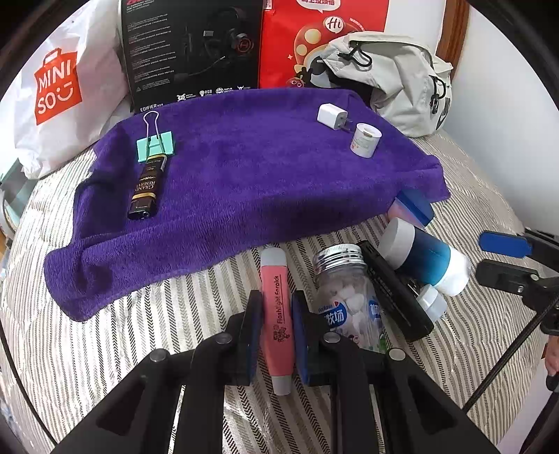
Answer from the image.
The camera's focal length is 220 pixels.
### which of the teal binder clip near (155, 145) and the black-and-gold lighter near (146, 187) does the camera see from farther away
teal binder clip

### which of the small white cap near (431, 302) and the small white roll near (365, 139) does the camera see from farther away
small white roll

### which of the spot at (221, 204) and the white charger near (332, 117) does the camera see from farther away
white charger near (332, 117)

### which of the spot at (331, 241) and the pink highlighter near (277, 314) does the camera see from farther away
spot at (331, 241)

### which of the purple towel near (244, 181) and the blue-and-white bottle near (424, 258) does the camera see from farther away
purple towel

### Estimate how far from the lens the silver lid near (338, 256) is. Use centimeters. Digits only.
12

